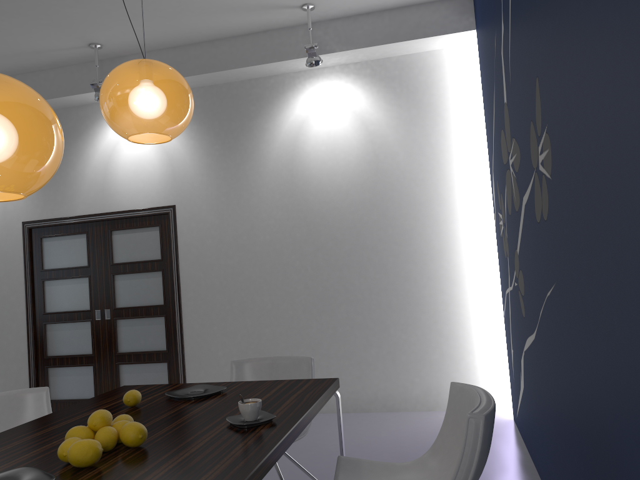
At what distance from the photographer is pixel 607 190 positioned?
1.46 m

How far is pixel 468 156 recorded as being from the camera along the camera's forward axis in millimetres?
4884

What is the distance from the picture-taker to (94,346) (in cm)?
563

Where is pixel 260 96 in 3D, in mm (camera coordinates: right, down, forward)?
(-568, -1378, 5326)

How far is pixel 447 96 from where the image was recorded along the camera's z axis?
16.2 feet

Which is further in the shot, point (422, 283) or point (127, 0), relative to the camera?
point (422, 283)

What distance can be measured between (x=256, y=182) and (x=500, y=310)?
98.6 inches

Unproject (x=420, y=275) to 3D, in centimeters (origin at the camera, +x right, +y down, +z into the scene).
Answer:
(90, 31, 493)

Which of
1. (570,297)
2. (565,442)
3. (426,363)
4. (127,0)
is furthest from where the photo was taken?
(426,363)

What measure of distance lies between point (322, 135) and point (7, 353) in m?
4.00

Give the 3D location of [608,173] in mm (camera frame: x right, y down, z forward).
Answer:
(749, -173, 1440)

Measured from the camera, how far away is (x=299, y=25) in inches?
195

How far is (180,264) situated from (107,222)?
93 centimetres

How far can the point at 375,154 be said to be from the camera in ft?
16.6

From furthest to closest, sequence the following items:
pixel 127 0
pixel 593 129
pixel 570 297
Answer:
pixel 127 0
pixel 570 297
pixel 593 129

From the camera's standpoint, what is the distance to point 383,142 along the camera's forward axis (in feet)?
16.6

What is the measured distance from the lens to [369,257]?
504cm

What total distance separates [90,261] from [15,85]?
4697 millimetres

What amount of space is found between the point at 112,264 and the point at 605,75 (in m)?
5.12

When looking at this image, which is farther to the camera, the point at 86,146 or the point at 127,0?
the point at 86,146

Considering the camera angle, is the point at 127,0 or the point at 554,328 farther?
the point at 127,0

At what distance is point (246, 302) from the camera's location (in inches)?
208

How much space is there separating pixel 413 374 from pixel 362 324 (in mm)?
626
